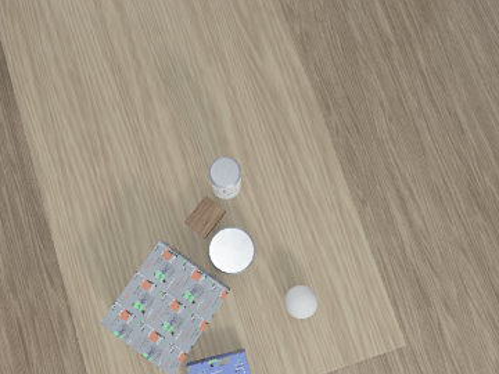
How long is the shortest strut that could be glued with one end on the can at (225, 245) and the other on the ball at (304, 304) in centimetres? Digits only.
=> 8.0
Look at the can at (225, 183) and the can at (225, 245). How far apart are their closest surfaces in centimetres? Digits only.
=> 5.2
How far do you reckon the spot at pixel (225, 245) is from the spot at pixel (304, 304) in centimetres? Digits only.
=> 16.7
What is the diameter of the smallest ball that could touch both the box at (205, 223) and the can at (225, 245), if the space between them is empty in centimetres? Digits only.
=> 0.9
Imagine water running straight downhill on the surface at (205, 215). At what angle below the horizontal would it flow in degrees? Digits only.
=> 0
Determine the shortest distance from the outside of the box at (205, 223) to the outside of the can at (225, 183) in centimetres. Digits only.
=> 1.4
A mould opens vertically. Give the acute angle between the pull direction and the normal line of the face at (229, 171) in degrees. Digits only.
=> 1
